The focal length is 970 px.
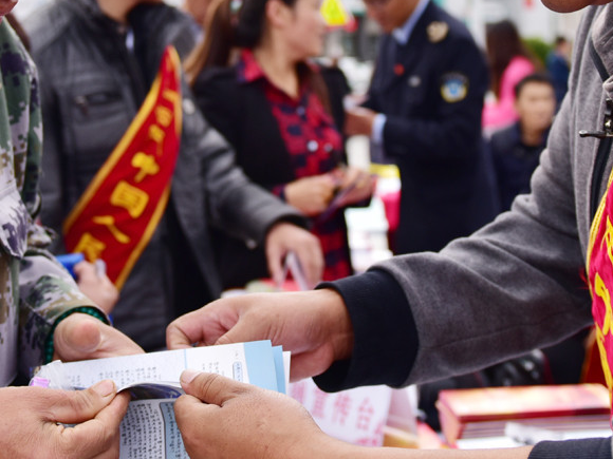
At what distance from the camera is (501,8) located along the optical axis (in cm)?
2526

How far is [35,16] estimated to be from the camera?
129 inches

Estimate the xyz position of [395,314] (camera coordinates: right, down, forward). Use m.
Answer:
(0.15, 0.14, 1.66)

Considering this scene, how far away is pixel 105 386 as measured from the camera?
130cm

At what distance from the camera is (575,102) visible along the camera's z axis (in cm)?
164

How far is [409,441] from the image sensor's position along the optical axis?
2582 millimetres

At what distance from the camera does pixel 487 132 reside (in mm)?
7195

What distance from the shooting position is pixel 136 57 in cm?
322

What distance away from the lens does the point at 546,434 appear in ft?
8.21

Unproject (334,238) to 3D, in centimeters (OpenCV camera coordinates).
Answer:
(12, 3, 404)

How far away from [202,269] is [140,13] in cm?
90

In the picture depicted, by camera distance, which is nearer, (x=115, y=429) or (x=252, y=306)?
(x=115, y=429)

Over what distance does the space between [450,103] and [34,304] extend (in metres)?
3.24

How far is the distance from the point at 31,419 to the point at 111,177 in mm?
1728

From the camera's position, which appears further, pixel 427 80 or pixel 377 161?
pixel 377 161

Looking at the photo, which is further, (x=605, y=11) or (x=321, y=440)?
(x=605, y=11)

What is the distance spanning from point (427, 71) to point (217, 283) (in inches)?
75.2

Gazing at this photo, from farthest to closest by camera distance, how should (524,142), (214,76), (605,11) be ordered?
1. (524,142)
2. (214,76)
3. (605,11)

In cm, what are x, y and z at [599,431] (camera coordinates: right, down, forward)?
(73, 49, 250)

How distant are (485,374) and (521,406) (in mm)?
1689

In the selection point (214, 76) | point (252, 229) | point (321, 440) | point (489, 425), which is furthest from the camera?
point (214, 76)

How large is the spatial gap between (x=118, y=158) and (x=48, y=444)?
68.9 inches

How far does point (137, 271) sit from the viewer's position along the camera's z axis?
120 inches
